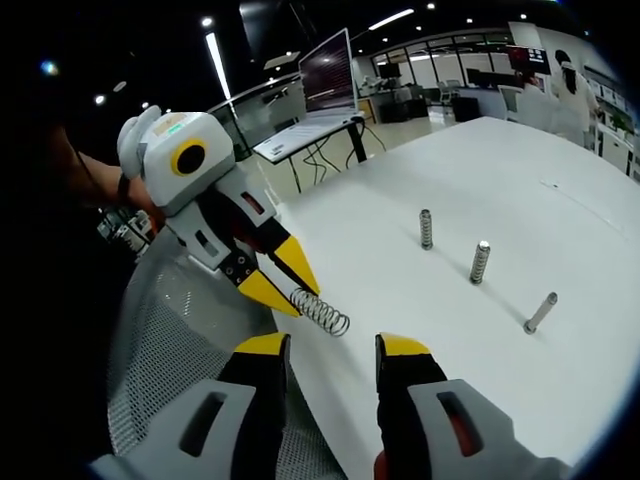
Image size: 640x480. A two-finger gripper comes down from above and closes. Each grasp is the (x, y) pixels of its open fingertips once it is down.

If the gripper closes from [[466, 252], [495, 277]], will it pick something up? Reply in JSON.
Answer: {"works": true}

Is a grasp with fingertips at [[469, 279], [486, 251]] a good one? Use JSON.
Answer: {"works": true}

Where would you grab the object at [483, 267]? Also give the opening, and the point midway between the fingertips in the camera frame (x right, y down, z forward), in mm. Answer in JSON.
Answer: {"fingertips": [[472, 255], [486, 275]], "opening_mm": 33, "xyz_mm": [164, 23, 188]}

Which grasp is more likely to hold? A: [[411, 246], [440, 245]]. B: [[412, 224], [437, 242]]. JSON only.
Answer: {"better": "B", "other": "misses"}

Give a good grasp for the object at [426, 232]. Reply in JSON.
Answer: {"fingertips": [[412, 231], [439, 230]]}

